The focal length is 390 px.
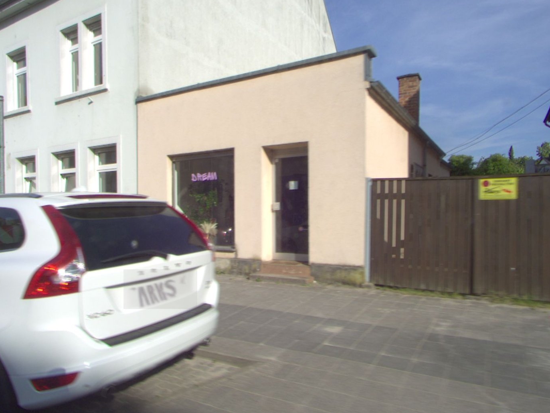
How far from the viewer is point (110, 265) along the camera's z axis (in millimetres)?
2477

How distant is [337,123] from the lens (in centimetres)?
693

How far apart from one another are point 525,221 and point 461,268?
3.42 feet

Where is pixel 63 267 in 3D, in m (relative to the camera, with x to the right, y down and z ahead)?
(-1.24, 0.35, 2.24)

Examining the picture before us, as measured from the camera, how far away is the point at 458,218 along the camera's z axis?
5998 millimetres

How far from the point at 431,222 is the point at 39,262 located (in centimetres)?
549

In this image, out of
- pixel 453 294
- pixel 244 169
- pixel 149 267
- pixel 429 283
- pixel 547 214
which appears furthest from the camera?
pixel 244 169

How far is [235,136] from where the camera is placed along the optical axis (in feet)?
26.1

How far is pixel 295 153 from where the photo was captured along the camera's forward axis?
25.5ft

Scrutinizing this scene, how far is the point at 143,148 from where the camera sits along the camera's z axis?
932 cm

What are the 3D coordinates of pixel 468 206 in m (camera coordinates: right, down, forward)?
(2.86, 0.00, 6.01)

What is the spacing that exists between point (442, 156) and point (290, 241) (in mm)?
8217

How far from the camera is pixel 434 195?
6181 mm

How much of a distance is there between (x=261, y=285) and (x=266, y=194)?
176 cm

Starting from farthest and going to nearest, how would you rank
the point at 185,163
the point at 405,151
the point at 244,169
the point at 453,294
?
the point at 185,163 > the point at 405,151 > the point at 244,169 > the point at 453,294

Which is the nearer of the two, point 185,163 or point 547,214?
point 547,214

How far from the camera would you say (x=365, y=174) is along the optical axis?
669cm

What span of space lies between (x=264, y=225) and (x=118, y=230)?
510cm

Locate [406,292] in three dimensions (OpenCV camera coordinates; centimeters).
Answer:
(210, 132, 637)

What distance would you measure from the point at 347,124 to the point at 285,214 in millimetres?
3407

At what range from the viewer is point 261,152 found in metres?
7.70

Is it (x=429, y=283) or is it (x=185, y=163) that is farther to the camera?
(x=185, y=163)

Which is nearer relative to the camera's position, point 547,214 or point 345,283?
point 547,214
